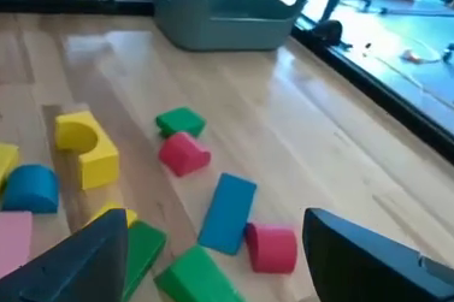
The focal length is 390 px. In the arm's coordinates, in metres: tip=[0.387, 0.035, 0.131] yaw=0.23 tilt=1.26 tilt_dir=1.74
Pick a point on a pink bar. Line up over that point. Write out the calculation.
Pink bar: at (9, 246)
Spot straight below the gripper: below the image
Error right in the image: about -0.097 m
Error up in the image: about 0.076 m
Image right, in the arm's axes = (cos(yaw), sin(yaw)) = (cos(0.23), sin(0.23)) = (0.974, 0.228)
Image up, in the arm's axes = (-sin(yaw), cos(yaw)) = (-0.228, 0.974)
Move = error right * image right + error up * image up = -0.097 * (0.974, 0.228) + 0.076 * (-0.228, 0.974) = (-0.112, 0.052) m
Target = tip + move = (0.387, 0.035) + (-0.112, 0.052) = (0.275, 0.087) m
Length of the move = sqrt((-0.112)^2 + 0.052^2) = 0.123 m
Lined up already (within 0.02 m)? 0.123 >= 0.02, so no
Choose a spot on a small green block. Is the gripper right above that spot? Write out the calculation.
Small green block: at (177, 120)
Spot straight below the gripper: below the image
Error right in the image: about 0.004 m
Error up in the image: about 0.227 m
Image right, in the arm's axes = (cos(yaw), sin(yaw)) = (cos(0.23), sin(0.23)) = (0.974, 0.228)
Image up, in the arm's axes = (-sin(yaw), cos(yaw)) = (-0.228, 0.974)
Move = error right * image right + error up * image up = 0.004 * (0.974, 0.228) + 0.227 * (-0.228, 0.974) = (-0.048, 0.222) m
Target = tip + move = (0.387, 0.035) + (-0.048, 0.222) = (0.339, 0.257) m
Length of the move = sqrt((-0.048)^2 + 0.222^2) = 0.227 m
Lined up (within 0.02 m)? 0.227 >= 0.02, so no
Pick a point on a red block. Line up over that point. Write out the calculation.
Red block: at (184, 155)
Spot straight below the gripper: below the image
Error right in the image: about 0.011 m
Error up in the image: about 0.183 m
Image right, in the arm's axes = (cos(yaw), sin(yaw)) = (cos(0.23), sin(0.23)) = (0.974, 0.228)
Image up, in the arm's axes = (-sin(yaw), cos(yaw)) = (-0.228, 0.974)
Move = error right * image right + error up * image up = 0.011 * (0.974, 0.228) + 0.183 * (-0.228, 0.974) = (-0.031, 0.181) m
Target = tip + move = (0.387, 0.035) + (-0.031, 0.181) = (0.356, 0.216) m
Length of the move = sqrt((-0.031)^2 + 0.181^2) = 0.184 m
Lined up already (within 0.02 m)? 0.184 >= 0.02, so no
